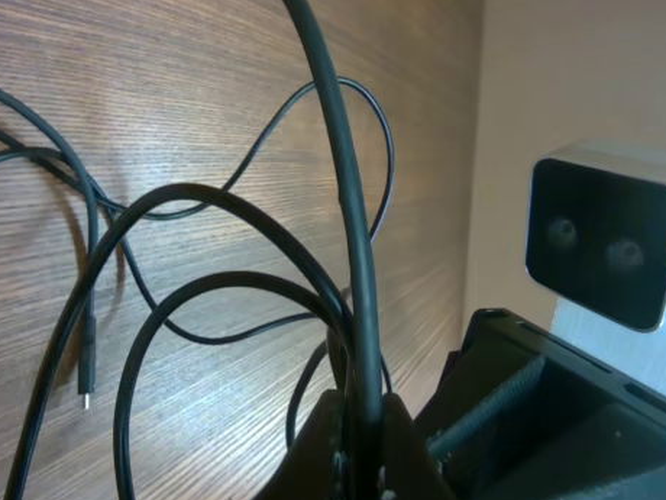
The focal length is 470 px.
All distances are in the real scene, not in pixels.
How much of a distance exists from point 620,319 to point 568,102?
769 mm

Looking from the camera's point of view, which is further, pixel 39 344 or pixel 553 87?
pixel 553 87

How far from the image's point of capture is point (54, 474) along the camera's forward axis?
22.1cm

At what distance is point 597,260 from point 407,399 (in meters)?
0.59

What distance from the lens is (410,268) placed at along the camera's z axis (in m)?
0.62

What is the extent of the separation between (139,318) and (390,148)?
1.105ft

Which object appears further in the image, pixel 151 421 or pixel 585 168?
pixel 151 421

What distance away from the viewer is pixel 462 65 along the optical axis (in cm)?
72.8

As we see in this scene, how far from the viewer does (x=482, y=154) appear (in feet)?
2.81

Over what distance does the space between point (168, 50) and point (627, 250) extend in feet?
0.77

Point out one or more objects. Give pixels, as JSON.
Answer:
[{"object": "cable", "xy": [352, 205]}]

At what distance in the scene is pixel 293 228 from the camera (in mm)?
369

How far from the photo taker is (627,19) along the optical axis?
0.70 metres

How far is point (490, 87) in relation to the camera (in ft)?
2.71

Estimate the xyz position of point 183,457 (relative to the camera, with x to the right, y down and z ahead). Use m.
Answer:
(-0.091, 0.127, 0.293)

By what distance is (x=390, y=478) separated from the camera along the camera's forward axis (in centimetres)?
6.0

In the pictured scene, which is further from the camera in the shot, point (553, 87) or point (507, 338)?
point (553, 87)

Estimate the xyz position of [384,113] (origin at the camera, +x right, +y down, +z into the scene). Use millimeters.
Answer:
(55, -143, 491)
